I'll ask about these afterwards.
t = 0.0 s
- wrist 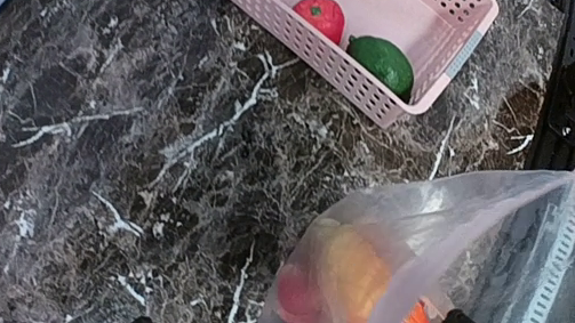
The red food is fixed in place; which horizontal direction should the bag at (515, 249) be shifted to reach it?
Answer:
Left.
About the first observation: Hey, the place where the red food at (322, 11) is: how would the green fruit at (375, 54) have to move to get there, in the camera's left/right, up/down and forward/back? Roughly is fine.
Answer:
Left by 53mm; up by 47mm; forward by 12mm.
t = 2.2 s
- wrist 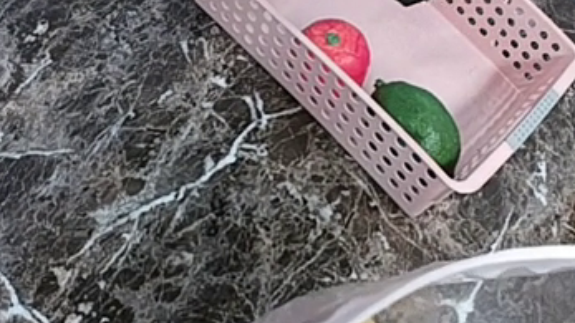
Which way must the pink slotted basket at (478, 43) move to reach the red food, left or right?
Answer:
Left.
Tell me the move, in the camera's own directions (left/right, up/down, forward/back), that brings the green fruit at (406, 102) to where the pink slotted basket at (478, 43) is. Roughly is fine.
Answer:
Right by 115mm; up by 78mm; forward by 105mm.
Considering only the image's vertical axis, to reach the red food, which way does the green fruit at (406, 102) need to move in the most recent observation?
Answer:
Up.
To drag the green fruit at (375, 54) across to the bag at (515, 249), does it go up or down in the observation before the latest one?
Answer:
Down.
